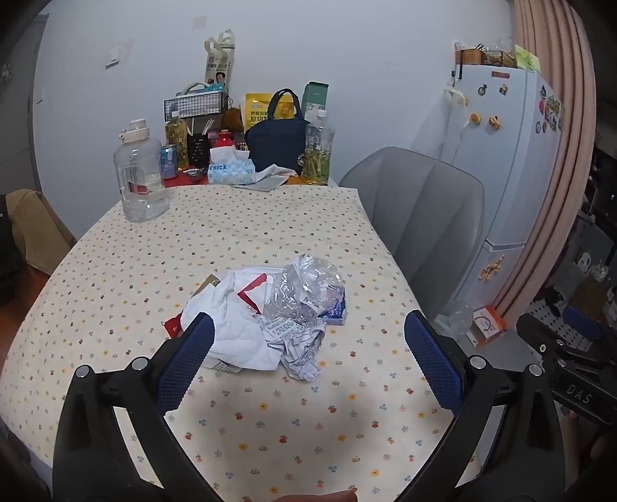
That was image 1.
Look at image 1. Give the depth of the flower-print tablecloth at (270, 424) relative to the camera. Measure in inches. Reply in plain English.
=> Maybe 6.8 inches.
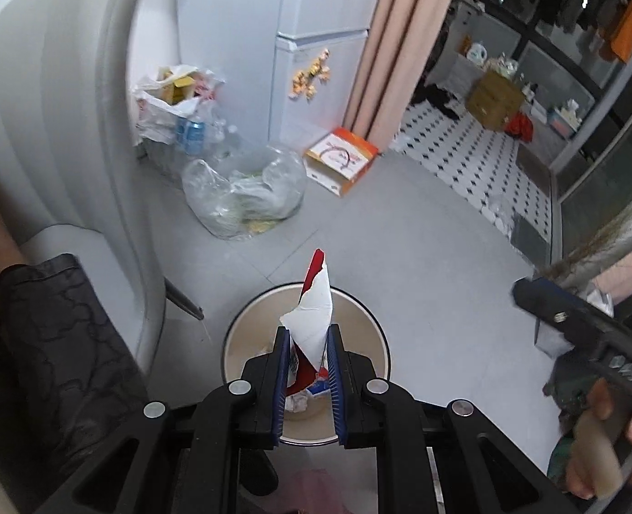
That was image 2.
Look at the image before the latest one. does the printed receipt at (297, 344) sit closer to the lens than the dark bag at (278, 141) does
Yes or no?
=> Yes
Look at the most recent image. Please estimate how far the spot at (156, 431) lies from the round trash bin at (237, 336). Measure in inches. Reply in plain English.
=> Somewhere around 13.8 inches.
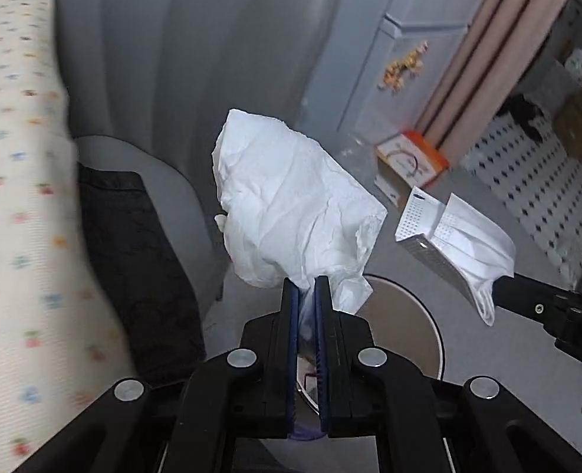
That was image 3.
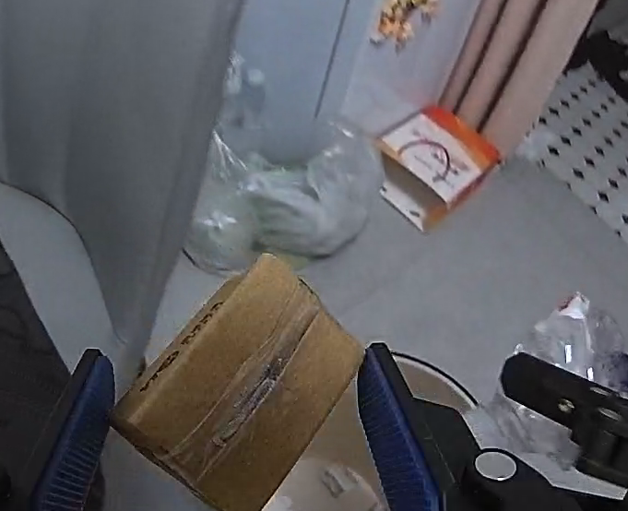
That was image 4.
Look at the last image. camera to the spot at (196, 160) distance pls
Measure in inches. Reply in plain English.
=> 13.6 inches.
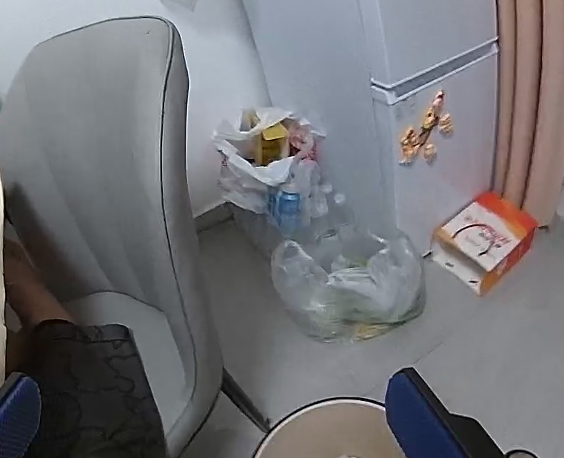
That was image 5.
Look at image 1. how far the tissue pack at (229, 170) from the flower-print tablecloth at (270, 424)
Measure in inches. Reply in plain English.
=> Close to 24.2 inches.
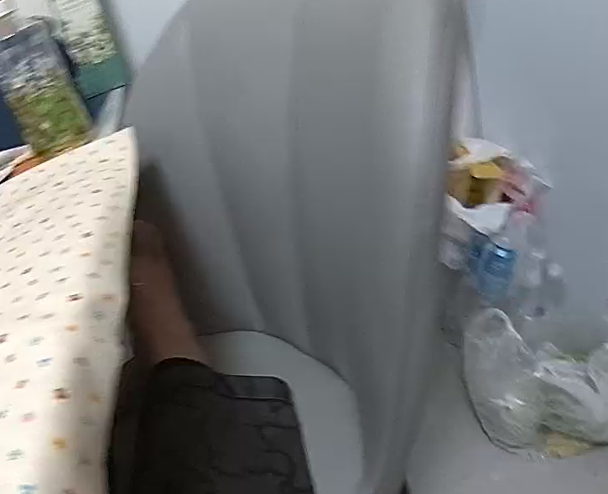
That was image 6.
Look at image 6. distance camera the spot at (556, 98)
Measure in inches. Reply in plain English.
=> Estimated at 34.2 inches.
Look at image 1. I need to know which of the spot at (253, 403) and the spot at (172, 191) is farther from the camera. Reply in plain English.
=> That's the spot at (172, 191).
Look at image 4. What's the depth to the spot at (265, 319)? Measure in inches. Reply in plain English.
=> About 4.4 inches from the camera.
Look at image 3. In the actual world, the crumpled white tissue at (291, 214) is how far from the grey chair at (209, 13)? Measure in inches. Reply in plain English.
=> My estimate is 13.9 inches.
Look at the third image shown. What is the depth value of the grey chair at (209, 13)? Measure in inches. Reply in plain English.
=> Roughly 14.2 inches from the viewpoint.
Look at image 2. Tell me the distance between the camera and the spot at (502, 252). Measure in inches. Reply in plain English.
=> Estimated at 44.4 inches.
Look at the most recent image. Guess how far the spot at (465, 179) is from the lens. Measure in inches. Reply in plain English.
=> The depth is 42.6 inches.
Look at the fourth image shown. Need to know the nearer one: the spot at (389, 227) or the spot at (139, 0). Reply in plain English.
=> It looks like the spot at (139, 0) is nearer.
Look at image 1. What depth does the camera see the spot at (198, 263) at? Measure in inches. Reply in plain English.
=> Roughly 13.8 inches from the viewpoint.
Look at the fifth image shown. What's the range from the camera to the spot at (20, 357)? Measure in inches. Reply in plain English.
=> About 24.8 inches from the camera.
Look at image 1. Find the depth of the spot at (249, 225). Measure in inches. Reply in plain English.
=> About 18.5 inches.
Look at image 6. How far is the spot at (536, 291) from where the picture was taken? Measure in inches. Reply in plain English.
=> I'd say 38.9 inches.
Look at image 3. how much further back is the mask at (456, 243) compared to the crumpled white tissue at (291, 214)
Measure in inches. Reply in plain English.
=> 2.9 inches.
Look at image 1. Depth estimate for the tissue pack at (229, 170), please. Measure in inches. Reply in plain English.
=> Approximately 24.4 inches.
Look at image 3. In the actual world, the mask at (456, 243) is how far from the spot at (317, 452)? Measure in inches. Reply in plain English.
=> Looks like 29.6 inches.
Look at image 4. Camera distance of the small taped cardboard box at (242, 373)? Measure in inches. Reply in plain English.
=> 4.3 inches from the camera.
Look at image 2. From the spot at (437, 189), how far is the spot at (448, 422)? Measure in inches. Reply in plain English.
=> 53.0 inches or so.
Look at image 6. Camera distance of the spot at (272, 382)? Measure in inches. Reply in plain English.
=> About 22.3 inches from the camera.
